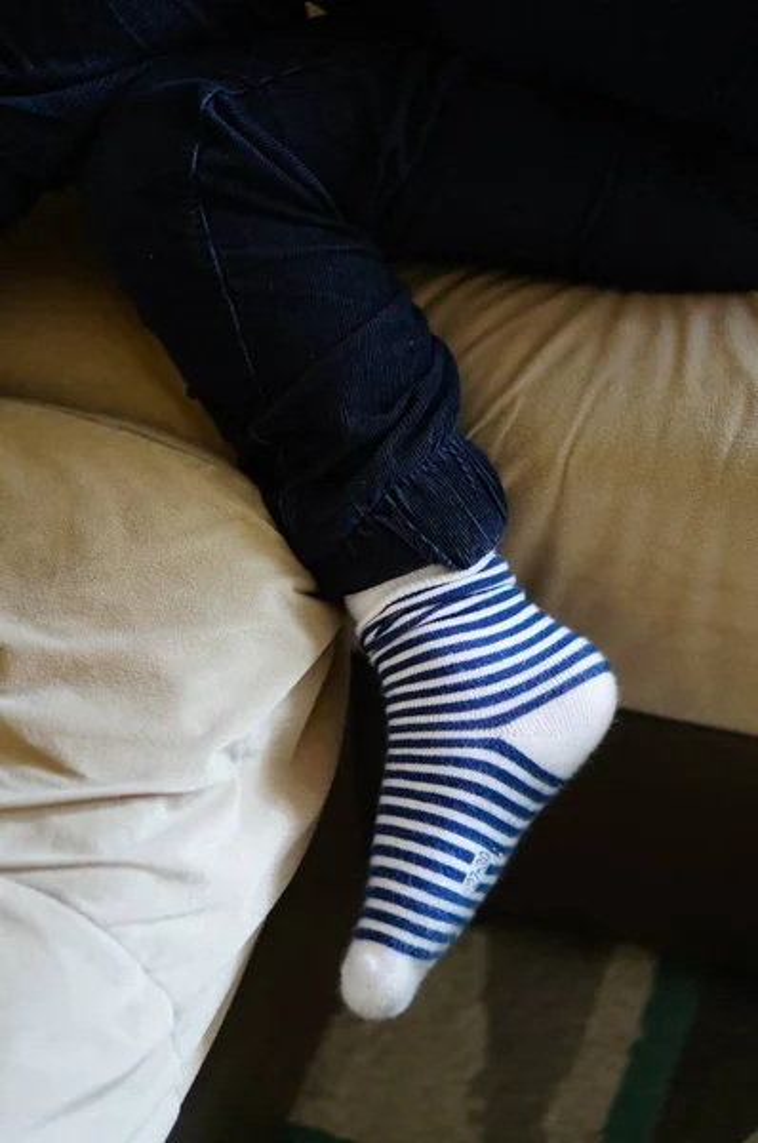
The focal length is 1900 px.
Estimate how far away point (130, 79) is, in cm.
82.6
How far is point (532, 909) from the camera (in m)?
0.953
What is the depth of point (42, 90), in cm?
81.4
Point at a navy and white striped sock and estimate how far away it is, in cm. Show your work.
Position in the image: (461, 757)
Endpoints: (389, 1016), (507, 566)
Apparent span = sqrt((507 - 389)**2 + (1016 - 566)**2) = 465 px
Physical span ~ 19.0 cm
Distance = focal length * physical span / apparent span = 1900 * 19.0 / 465 = 77.6 cm
